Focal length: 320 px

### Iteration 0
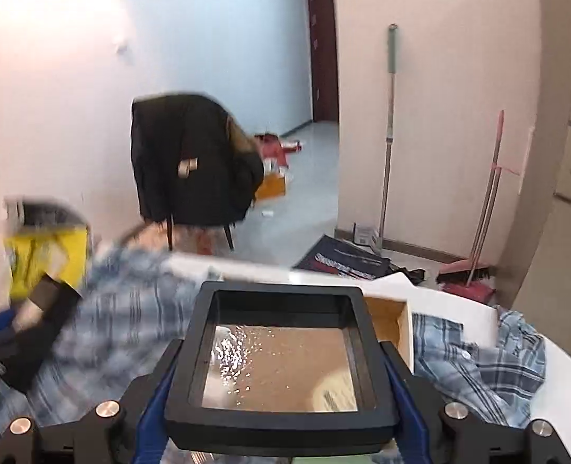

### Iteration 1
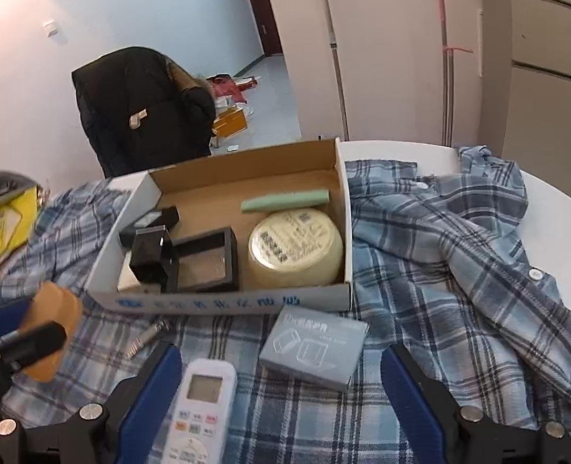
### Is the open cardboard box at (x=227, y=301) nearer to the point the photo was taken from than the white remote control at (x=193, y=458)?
No.

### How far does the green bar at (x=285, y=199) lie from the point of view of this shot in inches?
About 10.0 in.

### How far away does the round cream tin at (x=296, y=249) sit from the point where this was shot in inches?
About 9.0 in.

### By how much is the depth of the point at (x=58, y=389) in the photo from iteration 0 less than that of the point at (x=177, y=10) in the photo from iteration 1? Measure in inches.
78.8 in.

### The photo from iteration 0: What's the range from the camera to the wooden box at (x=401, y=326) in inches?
About 14.0 in.

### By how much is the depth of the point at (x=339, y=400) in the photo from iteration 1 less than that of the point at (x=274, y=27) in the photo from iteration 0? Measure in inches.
110.6 in.

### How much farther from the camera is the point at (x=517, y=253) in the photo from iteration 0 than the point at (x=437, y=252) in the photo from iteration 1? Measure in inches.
34.9 in.

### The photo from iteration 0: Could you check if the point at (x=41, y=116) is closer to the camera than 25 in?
No.

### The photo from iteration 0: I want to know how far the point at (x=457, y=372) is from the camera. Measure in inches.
About 11.7 in.

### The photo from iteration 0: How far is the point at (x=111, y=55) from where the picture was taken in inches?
About 60.3 in.

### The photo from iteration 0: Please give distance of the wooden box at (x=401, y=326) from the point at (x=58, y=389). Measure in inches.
About 17.5 in.

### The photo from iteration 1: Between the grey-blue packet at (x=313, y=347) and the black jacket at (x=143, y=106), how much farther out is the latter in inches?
About 42.0 in.

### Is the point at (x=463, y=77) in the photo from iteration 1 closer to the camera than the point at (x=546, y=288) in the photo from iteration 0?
No.

